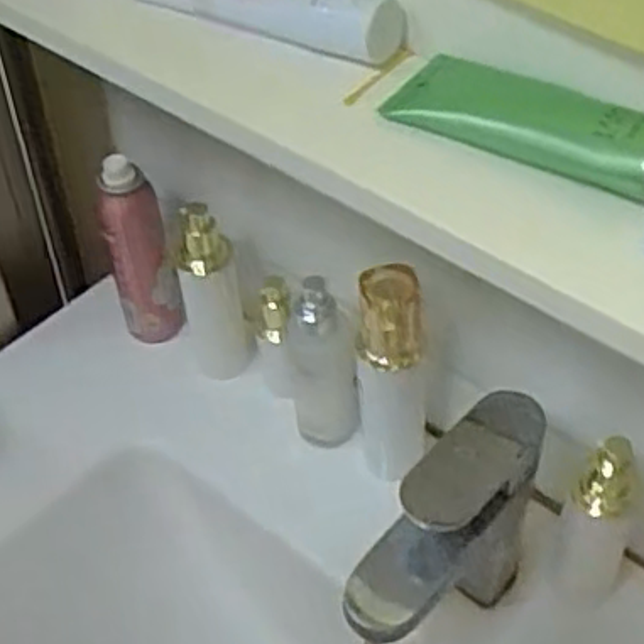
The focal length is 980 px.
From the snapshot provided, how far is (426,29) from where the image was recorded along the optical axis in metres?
0.48

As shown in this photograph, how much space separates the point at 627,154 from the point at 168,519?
1.463ft

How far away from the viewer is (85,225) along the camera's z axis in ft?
2.75

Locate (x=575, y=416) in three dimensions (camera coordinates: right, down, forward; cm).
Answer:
(16.4, 6.1, 62.6)

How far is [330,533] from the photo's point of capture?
2.408 ft

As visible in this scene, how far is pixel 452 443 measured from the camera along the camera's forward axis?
0.54 metres

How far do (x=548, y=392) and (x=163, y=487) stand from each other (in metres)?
0.28

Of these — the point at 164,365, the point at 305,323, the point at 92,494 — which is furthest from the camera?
the point at 164,365

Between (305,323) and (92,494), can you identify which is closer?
(305,323)

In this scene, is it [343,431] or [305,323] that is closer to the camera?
[305,323]

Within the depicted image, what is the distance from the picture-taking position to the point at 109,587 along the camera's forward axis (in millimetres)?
717

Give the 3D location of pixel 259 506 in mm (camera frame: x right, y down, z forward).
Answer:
(-46, 138, 745)

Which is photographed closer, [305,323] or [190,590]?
[305,323]

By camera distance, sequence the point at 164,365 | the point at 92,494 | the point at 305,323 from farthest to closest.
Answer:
the point at 164,365 → the point at 92,494 → the point at 305,323

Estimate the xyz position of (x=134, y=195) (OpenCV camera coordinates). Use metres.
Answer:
(-0.130, -0.088, 0.688)

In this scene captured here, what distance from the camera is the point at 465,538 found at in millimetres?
523

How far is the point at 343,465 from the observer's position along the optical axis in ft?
2.38

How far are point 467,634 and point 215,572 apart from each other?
197 millimetres

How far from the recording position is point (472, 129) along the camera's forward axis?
438 mm

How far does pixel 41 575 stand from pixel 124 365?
0.17m

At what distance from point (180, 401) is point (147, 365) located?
4.0 cm

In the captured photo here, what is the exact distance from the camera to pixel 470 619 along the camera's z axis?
62.9 centimetres

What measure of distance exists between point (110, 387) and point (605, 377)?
384 millimetres
